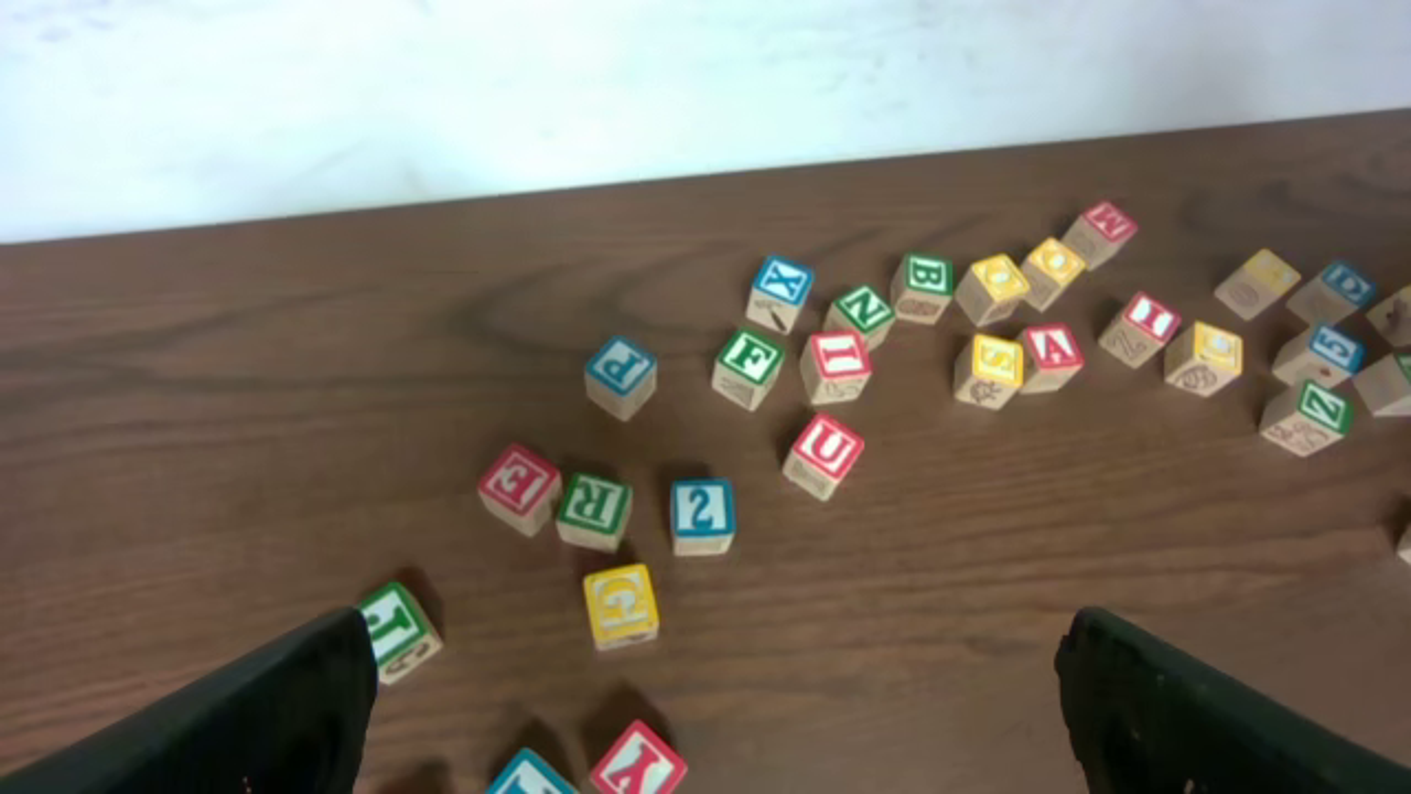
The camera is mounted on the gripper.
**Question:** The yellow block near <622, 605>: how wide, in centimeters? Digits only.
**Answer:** 3

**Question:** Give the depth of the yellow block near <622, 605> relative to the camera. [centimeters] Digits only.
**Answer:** 33

